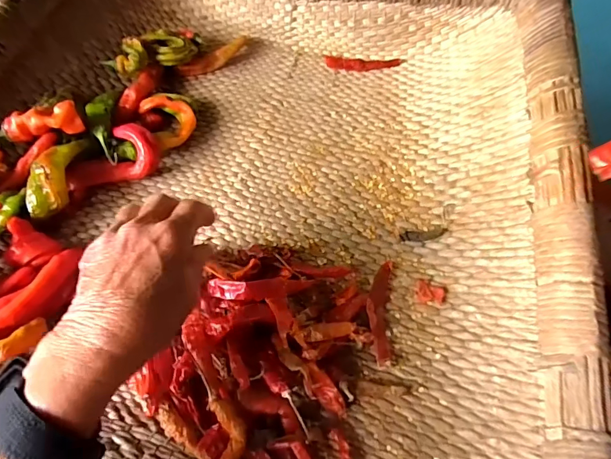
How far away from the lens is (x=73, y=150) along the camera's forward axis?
0.414 metres

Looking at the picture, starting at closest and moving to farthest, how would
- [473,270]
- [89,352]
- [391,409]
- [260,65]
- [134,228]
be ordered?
1. [89,352]
2. [134,228]
3. [391,409]
4. [473,270]
5. [260,65]

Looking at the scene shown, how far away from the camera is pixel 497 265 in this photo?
1.278ft

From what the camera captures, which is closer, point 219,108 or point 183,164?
point 183,164

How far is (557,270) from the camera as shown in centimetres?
34.6

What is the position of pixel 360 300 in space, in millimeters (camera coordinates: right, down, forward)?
(48, 63, 388)

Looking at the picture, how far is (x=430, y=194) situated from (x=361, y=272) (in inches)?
4.77

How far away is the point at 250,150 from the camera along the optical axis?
48.0 centimetres

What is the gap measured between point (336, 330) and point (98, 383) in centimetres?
19.3

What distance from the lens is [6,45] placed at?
1.371 ft

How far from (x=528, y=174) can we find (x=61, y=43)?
0.517m

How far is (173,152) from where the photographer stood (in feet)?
1.559

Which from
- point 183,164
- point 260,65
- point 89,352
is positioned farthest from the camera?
point 260,65

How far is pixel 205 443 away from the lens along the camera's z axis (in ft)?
0.983

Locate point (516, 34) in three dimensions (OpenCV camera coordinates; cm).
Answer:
(22.9, -21.4, 49.6)

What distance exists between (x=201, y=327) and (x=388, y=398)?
0.526ft

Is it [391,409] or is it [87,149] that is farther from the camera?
[87,149]

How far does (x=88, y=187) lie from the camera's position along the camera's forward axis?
0.432 metres

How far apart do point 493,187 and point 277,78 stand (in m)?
0.295

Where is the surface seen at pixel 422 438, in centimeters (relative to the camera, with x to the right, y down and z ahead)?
(8.8, 15.9, 33.8)

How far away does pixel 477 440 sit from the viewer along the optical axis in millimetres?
332

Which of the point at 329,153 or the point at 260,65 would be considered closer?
the point at 329,153
